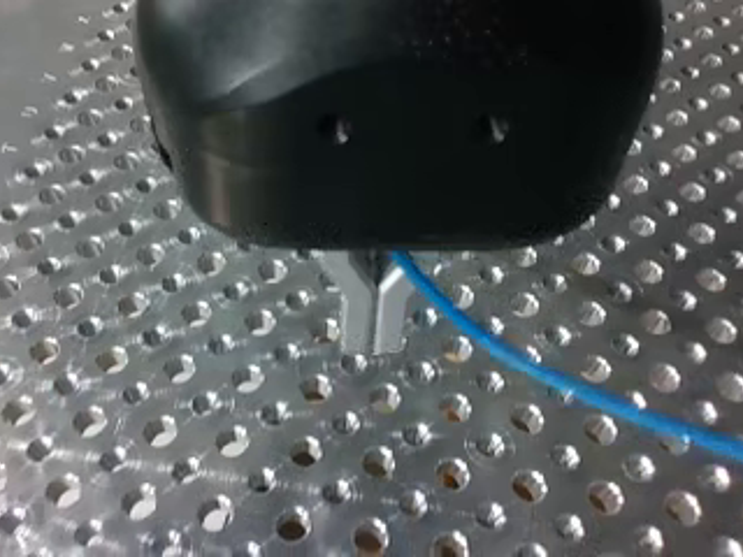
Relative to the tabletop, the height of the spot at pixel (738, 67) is 0.0 centimeters.
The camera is 18.2 centimeters above the tabletop.
